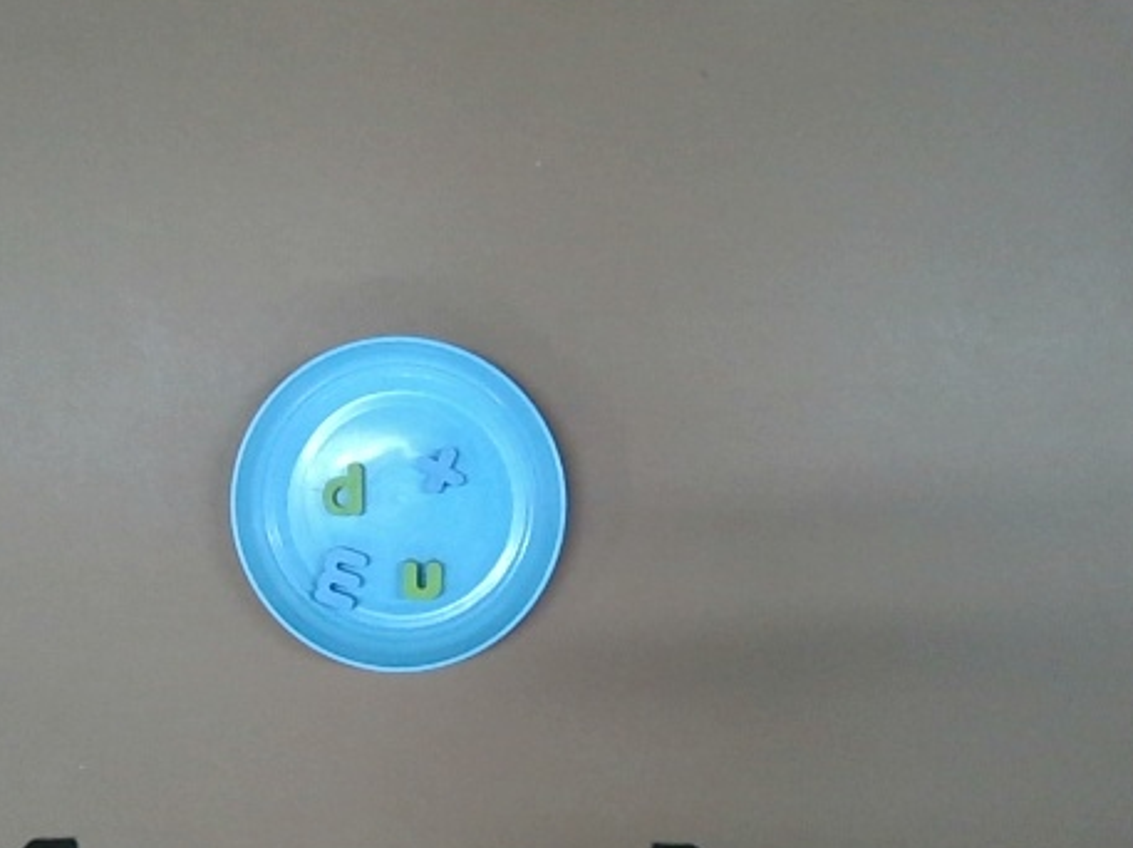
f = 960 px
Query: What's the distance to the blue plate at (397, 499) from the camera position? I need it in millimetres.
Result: 593 mm
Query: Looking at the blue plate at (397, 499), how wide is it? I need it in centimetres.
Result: 20.0 cm
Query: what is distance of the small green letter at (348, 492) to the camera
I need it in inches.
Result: 23.2 in
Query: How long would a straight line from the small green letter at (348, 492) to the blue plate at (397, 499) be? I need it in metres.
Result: 0.031 m
